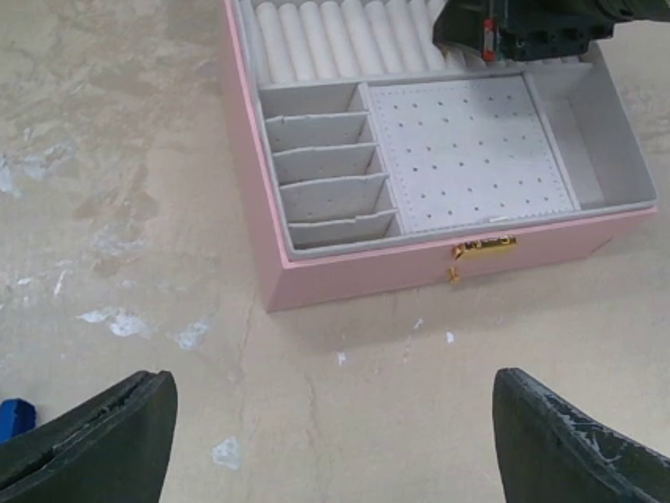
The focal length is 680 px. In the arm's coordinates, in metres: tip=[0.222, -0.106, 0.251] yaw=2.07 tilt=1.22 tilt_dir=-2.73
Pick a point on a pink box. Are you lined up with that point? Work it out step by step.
Pink box: pixel (438, 168)
Where the gripper would land if lowered straight down: (247, 477)
Error right in the picture ≈ 0.088 m
Error up in the picture ≈ 0.159 m
Picture right, in the arm's axes = (cos(yaw), sin(yaw)) = (cos(2.07), sin(2.07)) = (-0.479, 0.878)
Picture up, in the arm's axes = (-sin(yaw), cos(yaw)) = (-0.878, -0.479)
Move = error right × picture right + error up × picture up = 0.088 × (-0.479, 0.878) + 0.159 × (-0.878, -0.479) = (-0.182, 0.001) m
New position = tip + move = (0.222, -0.106) + (-0.182, 0.001) = (0.040, -0.105) m
Length of the move = √((-0.182)² + 0.001²) = 0.182 m
Lined up (within 0.02 m)? 0.182 ≥ 0.02, so no
